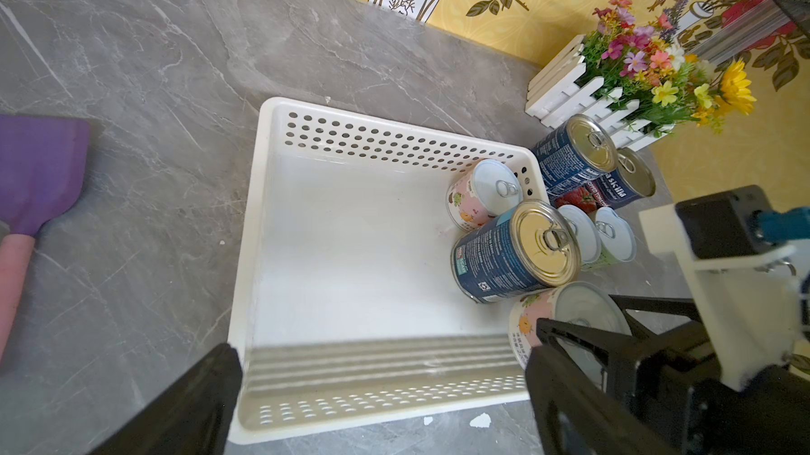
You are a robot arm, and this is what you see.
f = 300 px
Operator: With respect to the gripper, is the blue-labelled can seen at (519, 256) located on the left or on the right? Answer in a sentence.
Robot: For alignment with the blue-labelled can seen at (519, 256), the direction of travel is right.
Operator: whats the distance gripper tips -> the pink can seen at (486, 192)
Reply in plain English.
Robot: Distance from the fingertips to the pink can seen at (486, 192): 31.0 cm.
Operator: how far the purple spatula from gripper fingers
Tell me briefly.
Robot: Distance from the fingertips to the purple spatula: 35.9 cm.
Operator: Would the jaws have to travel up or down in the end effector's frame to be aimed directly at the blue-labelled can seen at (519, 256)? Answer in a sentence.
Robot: For pointing at the blue-labelled can seen at (519, 256), the required vertical shift in the gripper's own frame is down.
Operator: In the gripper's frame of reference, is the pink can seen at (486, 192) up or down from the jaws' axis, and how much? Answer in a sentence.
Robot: In the gripper frame, the vertical correction needed to align with the pink can seen at (486, 192) is 8.1 cm down.
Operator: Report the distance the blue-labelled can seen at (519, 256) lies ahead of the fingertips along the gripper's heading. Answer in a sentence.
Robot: Ignoring sideways offset, the blue-labelled can seen at (519, 256) is ahead of the fingertips along the tool axis by 17.1 cm.
